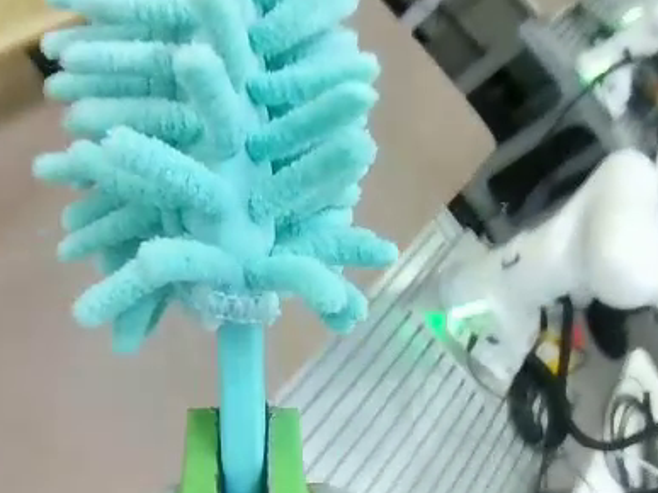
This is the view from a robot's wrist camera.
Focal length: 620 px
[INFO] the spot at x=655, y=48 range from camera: 173 centimeters
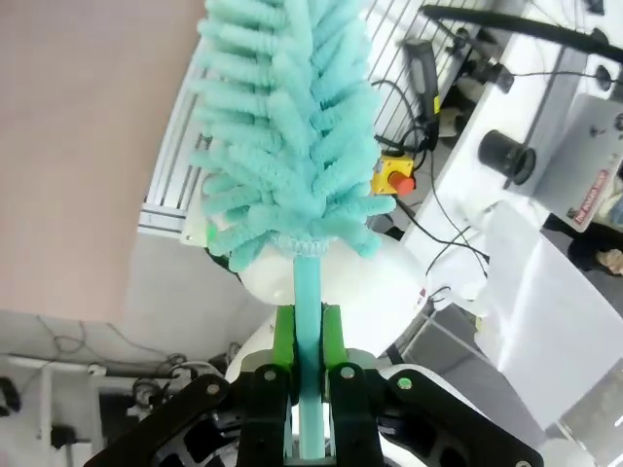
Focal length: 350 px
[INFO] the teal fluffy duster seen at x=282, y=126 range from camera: 11 centimeters
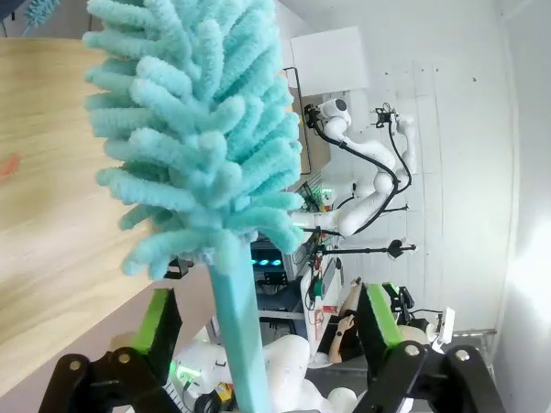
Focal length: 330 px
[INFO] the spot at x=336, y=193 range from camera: 325 centimeters
